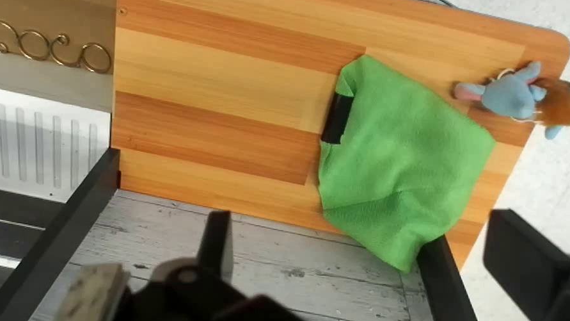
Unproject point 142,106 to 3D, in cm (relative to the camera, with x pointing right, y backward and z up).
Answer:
(-14.9, -49.4, 5.6)

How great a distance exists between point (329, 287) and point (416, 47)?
9.99 inches

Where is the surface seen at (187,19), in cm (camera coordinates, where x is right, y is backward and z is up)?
(-9.3, -45.3, 13.4)

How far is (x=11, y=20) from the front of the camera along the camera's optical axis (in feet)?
1.764

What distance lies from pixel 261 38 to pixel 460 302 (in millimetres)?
313

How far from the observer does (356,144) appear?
496mm

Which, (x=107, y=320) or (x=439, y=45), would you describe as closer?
(x=107, y=320)

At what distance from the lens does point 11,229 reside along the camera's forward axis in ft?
1.632

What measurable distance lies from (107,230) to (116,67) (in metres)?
0.164

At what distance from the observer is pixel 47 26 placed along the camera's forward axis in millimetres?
539

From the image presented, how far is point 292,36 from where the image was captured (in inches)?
17.96

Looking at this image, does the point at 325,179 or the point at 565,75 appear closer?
the point at 325,179

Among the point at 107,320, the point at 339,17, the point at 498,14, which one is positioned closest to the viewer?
the point at 107,320

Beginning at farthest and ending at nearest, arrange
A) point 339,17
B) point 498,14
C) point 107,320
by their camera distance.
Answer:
point 498,14
point 339,17
point 107,320

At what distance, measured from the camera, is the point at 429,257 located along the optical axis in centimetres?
51.7

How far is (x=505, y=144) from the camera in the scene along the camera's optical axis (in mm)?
513

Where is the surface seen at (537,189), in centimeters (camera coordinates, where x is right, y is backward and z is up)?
(66.8, -124.2, -7.7)

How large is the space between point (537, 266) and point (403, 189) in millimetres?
400

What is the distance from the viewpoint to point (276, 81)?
477 mm

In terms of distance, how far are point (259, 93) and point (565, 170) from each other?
104.8 cm

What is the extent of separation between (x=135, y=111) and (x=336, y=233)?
0.879 ft

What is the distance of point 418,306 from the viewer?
0.476 metres

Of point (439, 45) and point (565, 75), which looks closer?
point (439, 45)
